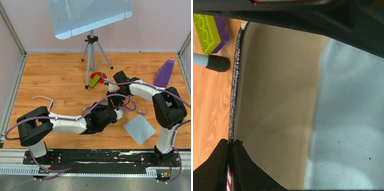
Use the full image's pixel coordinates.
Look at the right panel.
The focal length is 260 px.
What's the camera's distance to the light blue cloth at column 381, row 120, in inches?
Approximately 6.0 inches.
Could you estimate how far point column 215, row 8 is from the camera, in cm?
Somewhere near 7.1 centimetres.
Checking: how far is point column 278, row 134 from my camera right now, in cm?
It's about 15.7 centimetres away.
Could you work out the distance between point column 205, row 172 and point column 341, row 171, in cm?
Around 10.4 centimetres, point to point.
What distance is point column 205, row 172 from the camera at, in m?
It's about 0.088 metres away.
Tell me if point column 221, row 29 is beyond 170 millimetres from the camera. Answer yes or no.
Yes
